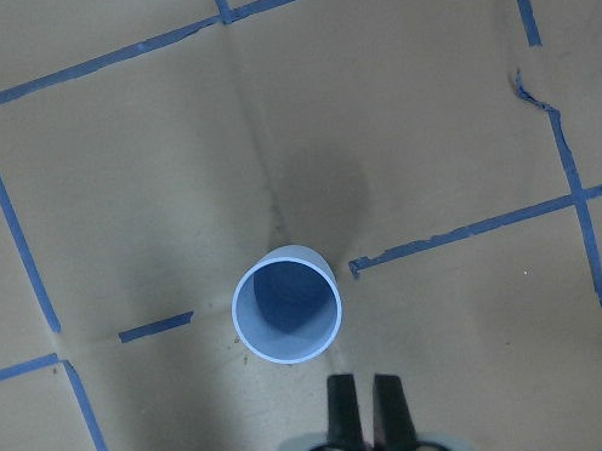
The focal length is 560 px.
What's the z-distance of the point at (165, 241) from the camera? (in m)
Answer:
0.510 m
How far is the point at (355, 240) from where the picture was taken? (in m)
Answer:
0.495 m
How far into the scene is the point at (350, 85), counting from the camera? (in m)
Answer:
0.472 m
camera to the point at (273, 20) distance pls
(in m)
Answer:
0.468 m
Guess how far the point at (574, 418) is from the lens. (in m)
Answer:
0.506 m
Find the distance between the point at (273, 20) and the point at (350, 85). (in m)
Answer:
0.085 m
